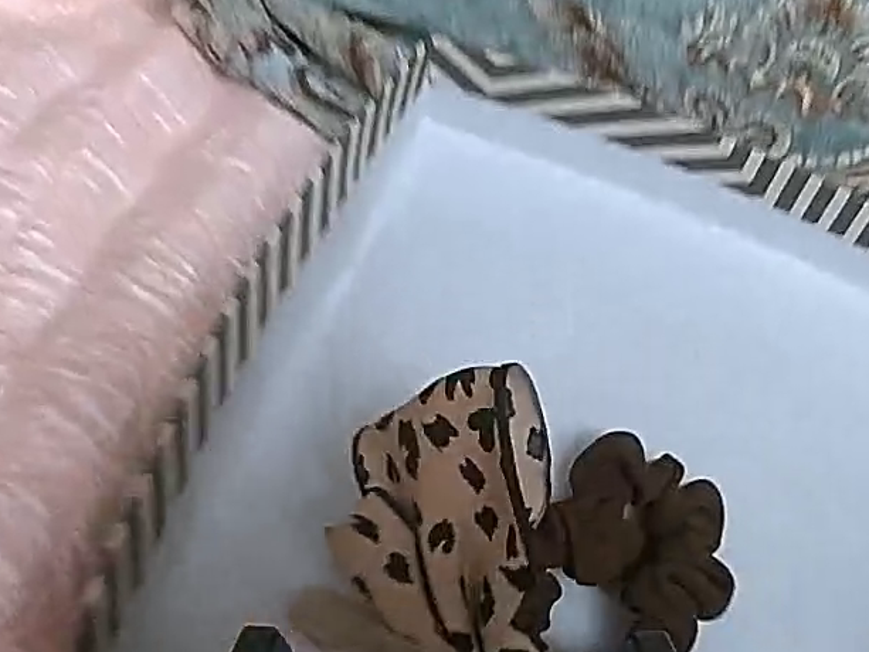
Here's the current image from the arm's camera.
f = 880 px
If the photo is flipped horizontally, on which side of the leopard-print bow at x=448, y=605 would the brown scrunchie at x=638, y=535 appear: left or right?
left
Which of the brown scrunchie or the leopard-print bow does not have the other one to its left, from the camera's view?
the leopard-print bow
